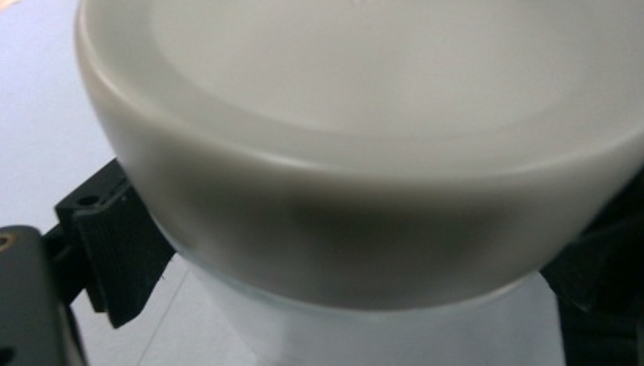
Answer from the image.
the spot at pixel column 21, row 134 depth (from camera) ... 24 centimetres.
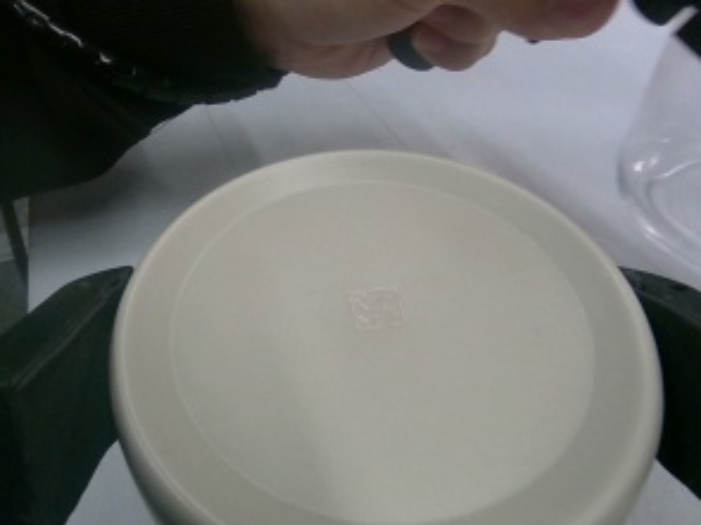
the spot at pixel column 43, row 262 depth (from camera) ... 23 centimetres.
